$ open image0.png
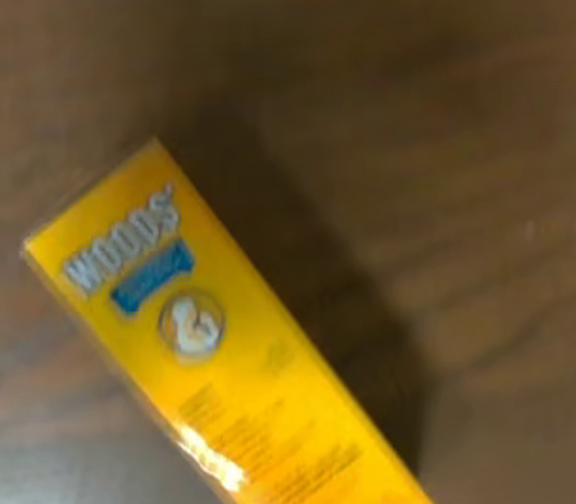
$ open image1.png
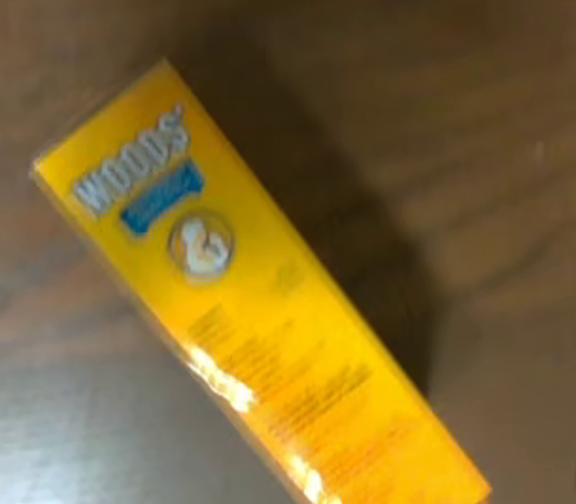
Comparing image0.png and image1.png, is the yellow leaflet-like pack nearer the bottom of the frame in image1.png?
No.

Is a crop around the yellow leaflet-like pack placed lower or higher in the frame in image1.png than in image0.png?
Higher.

